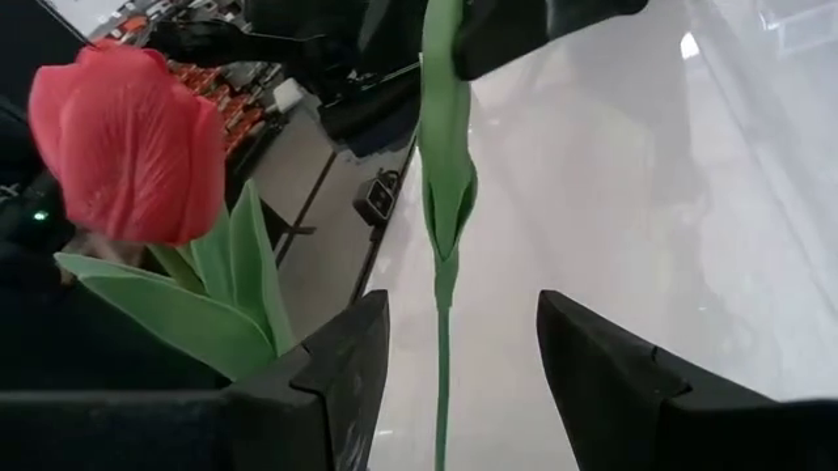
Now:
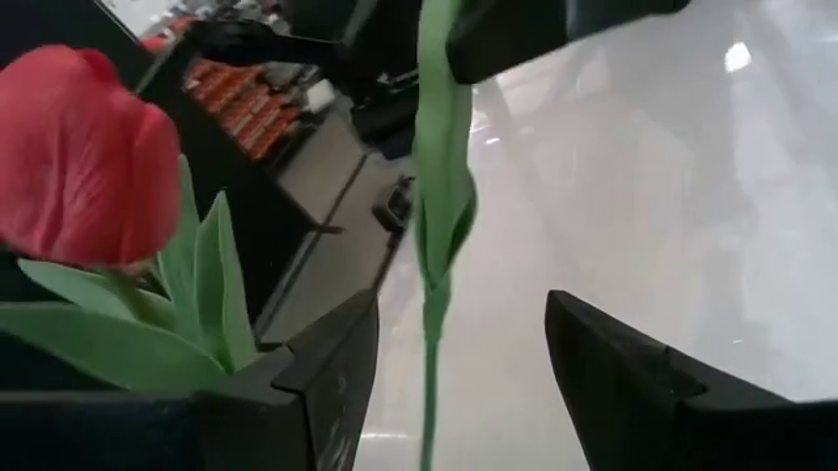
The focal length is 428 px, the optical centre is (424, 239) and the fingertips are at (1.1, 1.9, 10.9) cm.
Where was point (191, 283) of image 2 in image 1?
[226, 266]
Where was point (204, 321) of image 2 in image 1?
[241, 303]
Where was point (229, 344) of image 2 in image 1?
[271, 323]
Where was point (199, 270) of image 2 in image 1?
[235, 254]
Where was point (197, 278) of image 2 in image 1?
[233, 261]
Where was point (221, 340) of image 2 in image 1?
[264, 319]
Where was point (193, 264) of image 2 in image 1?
[227, 249]
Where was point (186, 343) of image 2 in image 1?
[242, 316]
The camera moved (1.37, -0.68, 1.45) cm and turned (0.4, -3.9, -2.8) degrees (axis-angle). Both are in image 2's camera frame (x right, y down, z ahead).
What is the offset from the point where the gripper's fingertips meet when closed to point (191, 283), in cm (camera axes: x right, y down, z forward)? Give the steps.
Match in image 1: (226, 266)
Lens distortion: small
With the camera's turn undone = (226, 266) rotated by (-0.4, 3.9, 2.8) degrees = (259, 259)
Parallax in x = 259 - 191 = 68 px
Pixels from centre = 259 - 424 = -165 px
Depth = (focal length * move right - pixels from centre * move ahead) / parallax = (428 * 1.37 - (-165) * 1.45) / 68 = (586.36 - (-239.25)) / 68 = 825.61 / 68 = 12.1 cm
Right of the camera = (x - centre x) * depth / focal length = (191 - 424) * 12.1 / 428 = -6.6 cm
Down from the camera = (y - centre y) * depth / focal length = (283 - 239) * 12.1 / 428 = 1.2 cm
Offset = (right, down, depth) - fingertips = (-6.6, 1.2, 12.1) - (1.1, 1.9, 10.9) = (-7.7, -0.7, 1.2) cm
Between the fingers? no
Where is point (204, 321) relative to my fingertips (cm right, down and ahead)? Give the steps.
Match in image 1: (241, 303)
Lens distortion: small
With the camera's turn undone = (241, 303) rotated by (-0.4, 3.9, 2.8) degrees = (271, 296)
Parallax in x = 271 - 204 = 67 px
Pixels from centre = 271 - 424 = -153 px
Depth = (focal length * move right - pixels from centre * move ahead) / parallax = (428 * 1.37 - (-153) * 1.45) / 67 = (586.36 - (-221.85)) / 67 = 808.21 / 67 = 12.1 cm
Right of the camera = (x - centre x) * depth / focal length = (204 - 424) * 12.1 / 428 = -6.2 cm
Down from the camera = (y - centre y) * depth / focal length = (321 - 239) * 12.1 / 428 = 2.3 cm
Offset = (right, down, depth) - fingertips = (-6.2, 2.3, 12.1) - (1.1, 1.9, 10.9) = (-7.3, 0.4, 1.2) cm
Between the fingers? no
